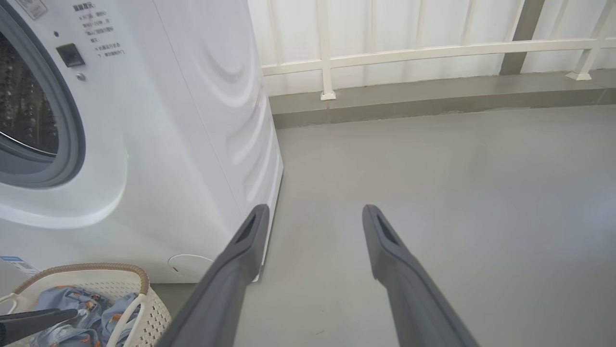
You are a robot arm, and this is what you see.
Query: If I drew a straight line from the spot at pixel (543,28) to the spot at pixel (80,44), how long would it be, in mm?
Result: 1474
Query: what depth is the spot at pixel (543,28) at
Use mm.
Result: 923
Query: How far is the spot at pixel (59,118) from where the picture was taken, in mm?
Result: 281
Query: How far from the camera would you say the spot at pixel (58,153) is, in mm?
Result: 318
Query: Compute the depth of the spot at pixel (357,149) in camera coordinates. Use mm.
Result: 876
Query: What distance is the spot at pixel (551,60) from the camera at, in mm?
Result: 1019
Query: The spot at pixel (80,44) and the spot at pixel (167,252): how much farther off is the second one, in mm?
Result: 193
